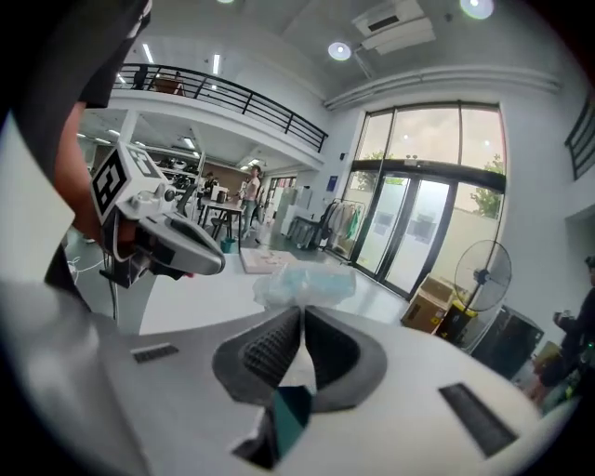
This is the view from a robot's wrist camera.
Tell me: the surface at (188,176) or the surface at (296,142), which is nearer the camera? Reply in plain English.
Between the surface at (188,176) and the surface at (296,142), the one closer to the camera is the surface at (188,176).

What's the as-the-crow-flies distance from the surface at (296,142) to the surface at (366,306)? (in m) Reply in plain English.
Taking depth into account, the surface at (296,142) and the surface at (366,306) are 4.31 meters apart.

How far does the camera sit from the surface at (366,306)? (in m) Reply in plain English.
Seen from the camera, the surface at (366,306) lies at a depth of 1.93 meters.

Identify whichever of the surface at (342,248) and the surface at (373,315) lies farther from the camera. Reply in plain English.
In this photo, of the surface at (342,248) and the surface at (373,315), the more distant one is the surface at (342,248).

what depth is the surface at (388,298) at
(in m) Reply in plain English.
The scene depth at the surface at (388,298) is 2.26 meters.

Find the distance between the surface at (319,153) and the camera. (in m) Reply in plain English.
From where the picture was taken, the surface at (319,153) is about 4.16 meters away.

How far is the surface at (188,176) to the surface at (388,298)? (in m) Reply in plain English.
As the crow flies, the surface at (188,176) to the surface at (388,298) is 5.13 meters.

